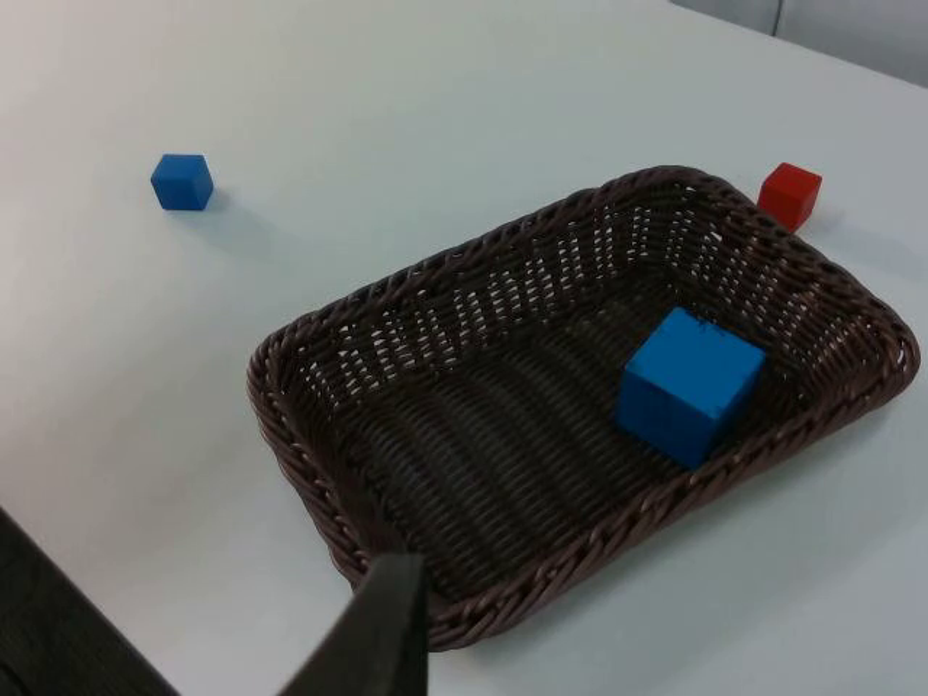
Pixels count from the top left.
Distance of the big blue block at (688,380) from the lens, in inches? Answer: 16.7
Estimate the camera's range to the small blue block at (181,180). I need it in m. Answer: 0.609
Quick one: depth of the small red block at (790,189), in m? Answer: 0.569
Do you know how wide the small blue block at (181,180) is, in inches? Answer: 1.6
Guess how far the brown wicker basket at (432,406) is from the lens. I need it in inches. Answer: 19.2
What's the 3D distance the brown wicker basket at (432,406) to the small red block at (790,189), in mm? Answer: 276
